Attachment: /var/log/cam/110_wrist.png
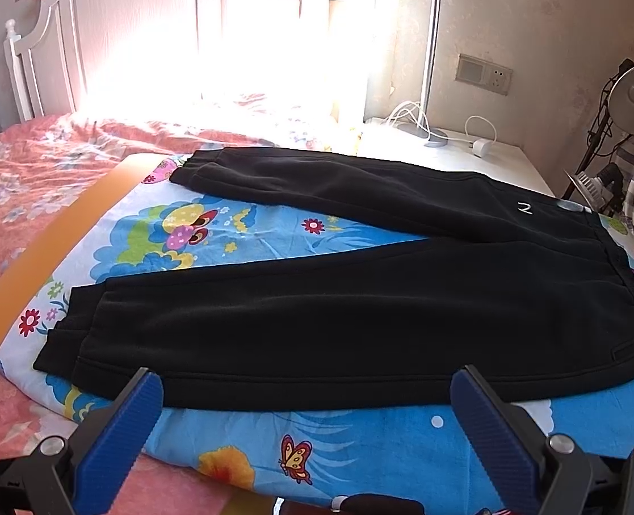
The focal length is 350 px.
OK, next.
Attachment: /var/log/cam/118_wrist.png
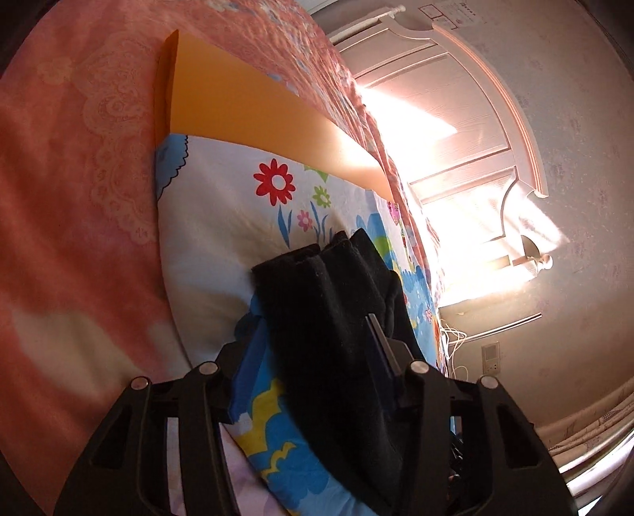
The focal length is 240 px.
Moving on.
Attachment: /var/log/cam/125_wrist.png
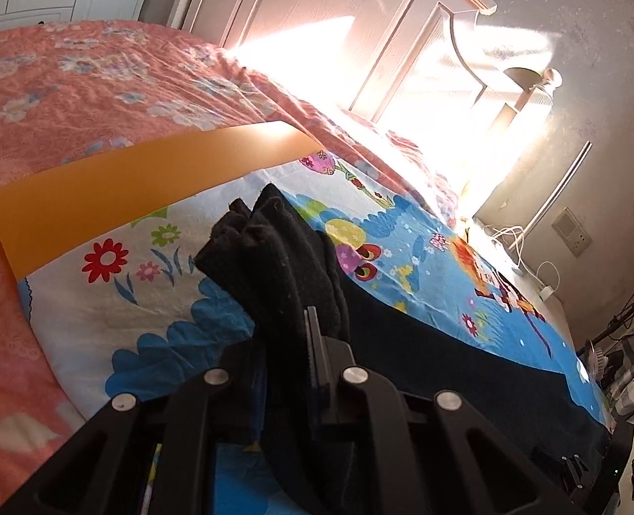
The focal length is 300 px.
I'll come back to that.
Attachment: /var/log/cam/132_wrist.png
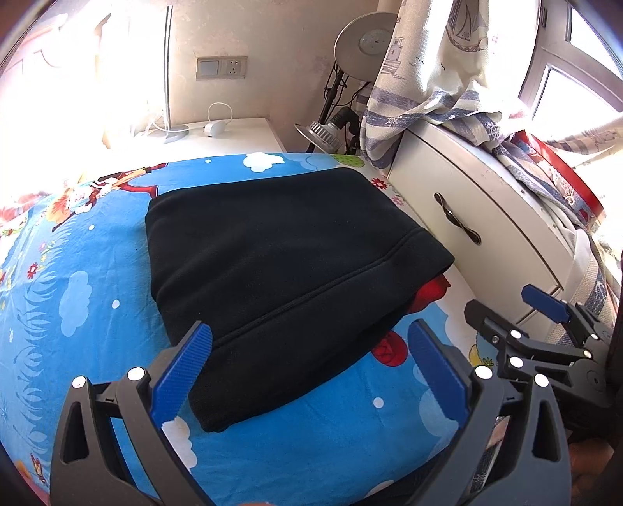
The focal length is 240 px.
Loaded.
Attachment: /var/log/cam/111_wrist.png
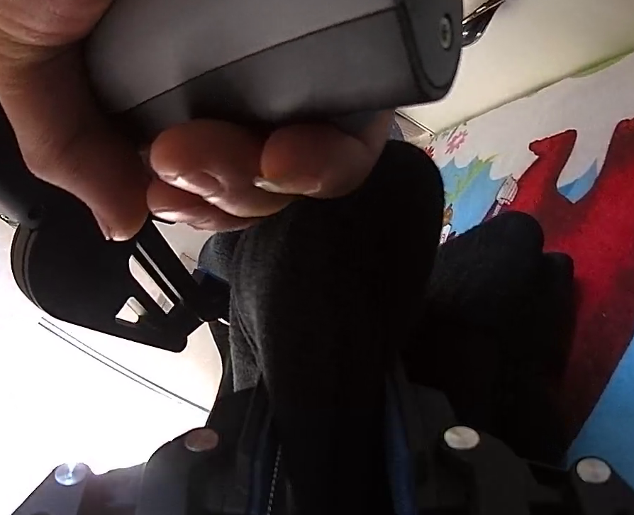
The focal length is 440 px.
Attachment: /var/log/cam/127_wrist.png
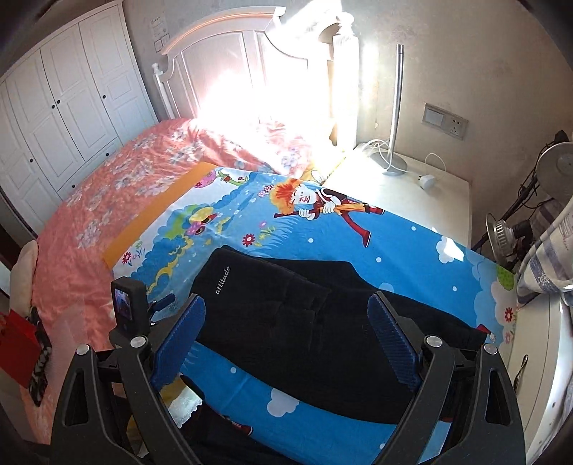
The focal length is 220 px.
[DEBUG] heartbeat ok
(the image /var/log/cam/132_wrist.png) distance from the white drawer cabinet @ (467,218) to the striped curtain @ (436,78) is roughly 307 millimetres
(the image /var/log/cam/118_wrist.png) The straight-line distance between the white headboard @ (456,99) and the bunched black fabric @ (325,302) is 1107 millimetres.
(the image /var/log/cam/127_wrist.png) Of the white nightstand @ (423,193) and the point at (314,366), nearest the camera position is the point at (314,366).
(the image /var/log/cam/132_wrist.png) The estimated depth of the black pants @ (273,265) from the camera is 213 millimetres.
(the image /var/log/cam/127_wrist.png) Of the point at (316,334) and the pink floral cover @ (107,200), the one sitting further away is the pink floral cover @ (107,200).
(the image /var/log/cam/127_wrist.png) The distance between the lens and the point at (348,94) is 684 millimetres.
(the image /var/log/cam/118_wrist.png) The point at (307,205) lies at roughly 196 millimetres from the camera.
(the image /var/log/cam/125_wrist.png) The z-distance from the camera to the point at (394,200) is 574 millimetres.
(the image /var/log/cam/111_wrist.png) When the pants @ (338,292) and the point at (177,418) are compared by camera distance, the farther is the point at (177,418).
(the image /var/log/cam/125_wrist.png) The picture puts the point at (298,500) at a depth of 150 millimetres.
